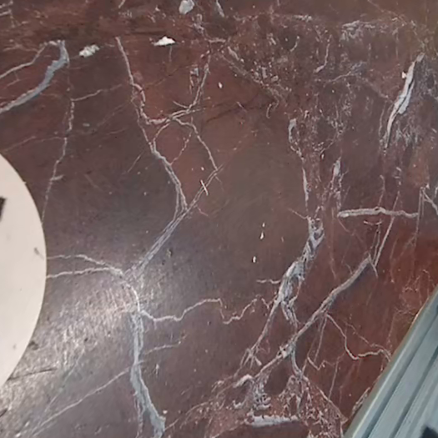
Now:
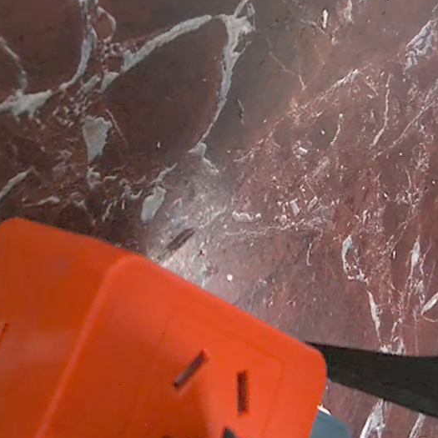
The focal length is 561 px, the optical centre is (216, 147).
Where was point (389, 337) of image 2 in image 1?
[313, 213]
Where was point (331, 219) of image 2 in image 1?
[284, 99]
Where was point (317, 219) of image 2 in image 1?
[276, 91]
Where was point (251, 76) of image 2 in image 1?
out of view
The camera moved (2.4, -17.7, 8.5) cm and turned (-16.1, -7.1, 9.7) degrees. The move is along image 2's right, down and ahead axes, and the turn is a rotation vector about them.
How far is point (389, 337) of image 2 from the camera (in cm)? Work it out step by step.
In image 1: (313, 213)
Lens distortion: small, but non-square pixels can throw off triangulation
Depth ≈ 29.9 cm
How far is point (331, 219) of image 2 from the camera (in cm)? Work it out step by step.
In image 1: (284, 99)
Lens distortion: small
Without the rotation = (284, 99) rotated by (16.1, 7.1, -9.7) degrees = (339, -89)
Parallax in y = -89 - 219 = -308 px
Pixels from centre = -89 - 147 = -236 px
Depth = (focal length · move down - pixels from centre · move ahead) / parallax = (561 · (-17.7) - (-236) · 8.5) / (-308) = (-9929.7 - (-2006)) / (-308) = -7923.7 / (-308) = 25.7 cm
